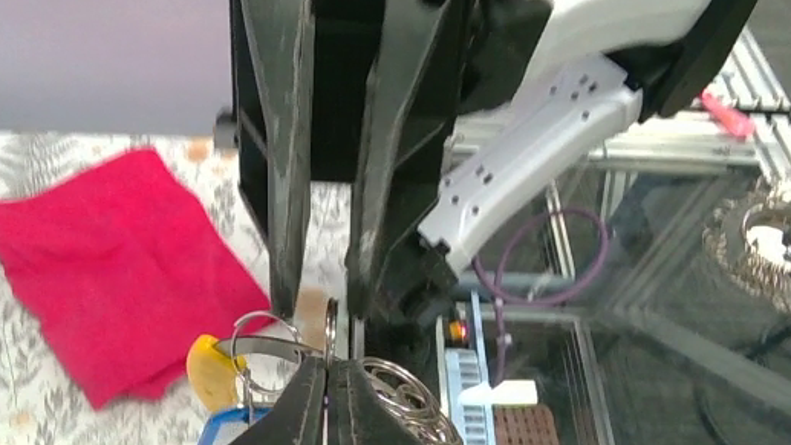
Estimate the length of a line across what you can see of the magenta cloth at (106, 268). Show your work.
Physical span ≈ 20.4 cm
Opposite edges: (37, 317), (200, 202)
Apparent span = sqrt((200 - 37)^2 + (317 - 202)^2) = 199 px
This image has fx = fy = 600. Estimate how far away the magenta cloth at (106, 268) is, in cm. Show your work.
Depth = focal length * physical span / apparent span = 600 * 20.4 / 199 = 61.5 cm
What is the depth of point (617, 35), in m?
0.37
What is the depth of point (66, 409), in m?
0.55
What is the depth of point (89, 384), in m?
0.54
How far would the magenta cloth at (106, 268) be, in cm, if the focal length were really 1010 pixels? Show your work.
Depth = focal length * physical span / apparent span = 1010 * 20.4 / 199 = 103.5 cm
